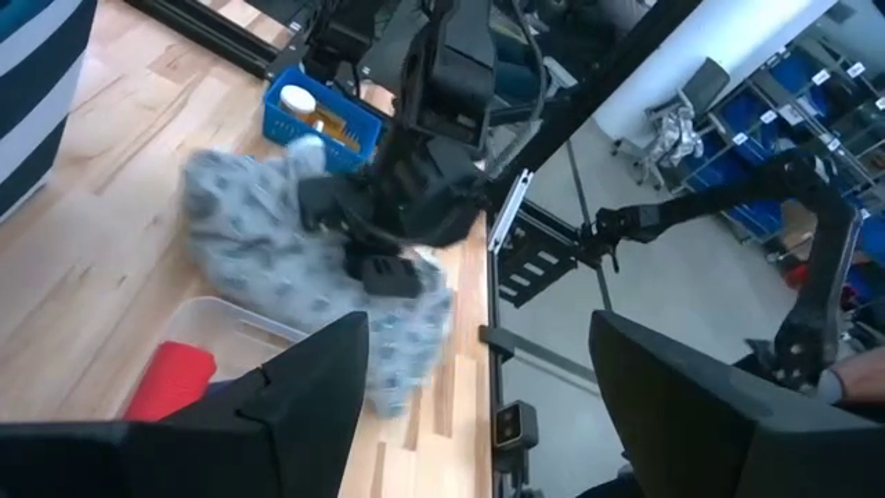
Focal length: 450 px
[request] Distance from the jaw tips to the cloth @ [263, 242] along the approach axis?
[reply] Looks like 29.5 cm.
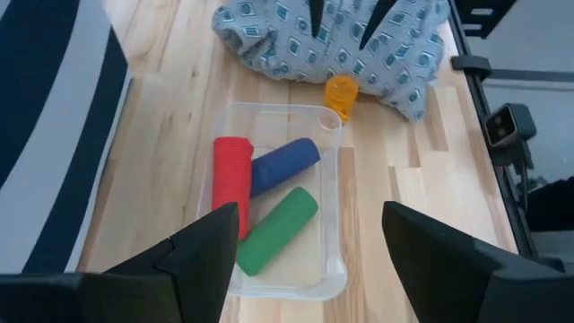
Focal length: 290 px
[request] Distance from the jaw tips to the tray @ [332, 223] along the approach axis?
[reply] Looks like 20.9 cm.
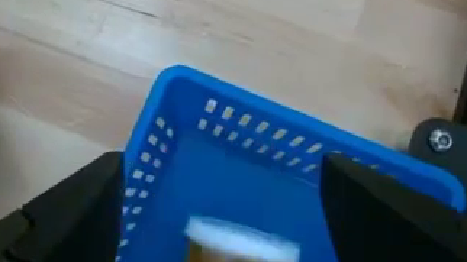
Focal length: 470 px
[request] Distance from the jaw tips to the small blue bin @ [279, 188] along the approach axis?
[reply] Looks like 9.1 cm.
